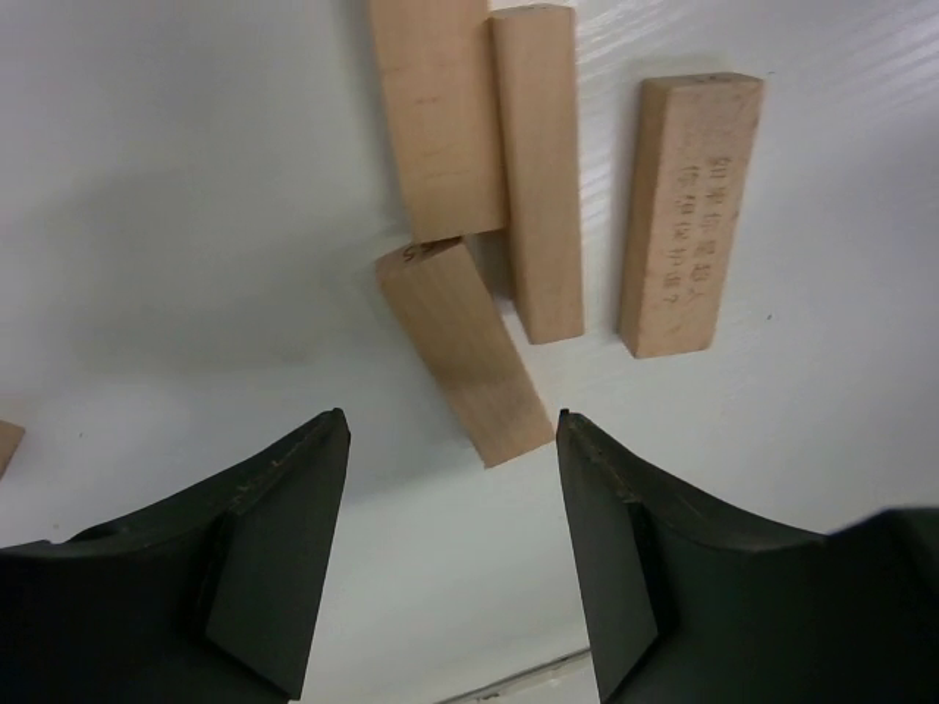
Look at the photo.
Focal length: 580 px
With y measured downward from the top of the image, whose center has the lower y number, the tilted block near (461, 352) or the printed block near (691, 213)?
the printed block
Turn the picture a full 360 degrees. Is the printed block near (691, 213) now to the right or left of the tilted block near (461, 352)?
right
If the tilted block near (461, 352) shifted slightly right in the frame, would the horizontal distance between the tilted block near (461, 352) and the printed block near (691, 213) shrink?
yes
